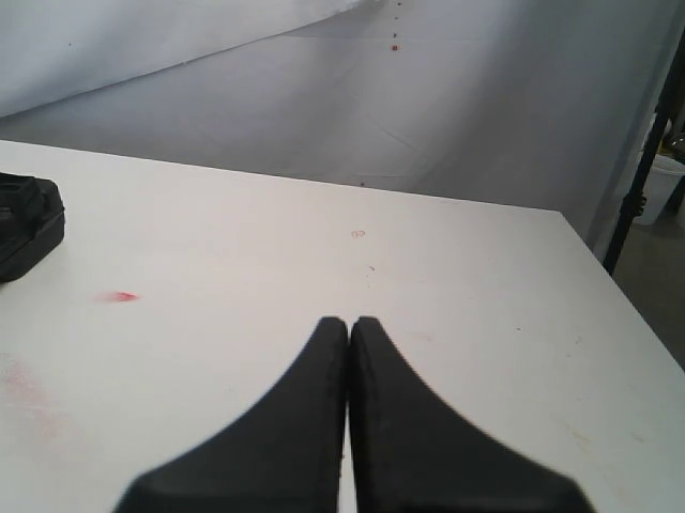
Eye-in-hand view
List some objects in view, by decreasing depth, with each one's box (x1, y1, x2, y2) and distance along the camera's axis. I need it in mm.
1. white bucket: [634, 154, 685, 226]; 2458 mm
2. black metal pole: [604, 31, 685, 275]; 965 mm
3. white plastic sheet: [0, 0, 360, 116]; 894 mm
4. black plastic object: [0, 173, 65, 283]; 456 mm

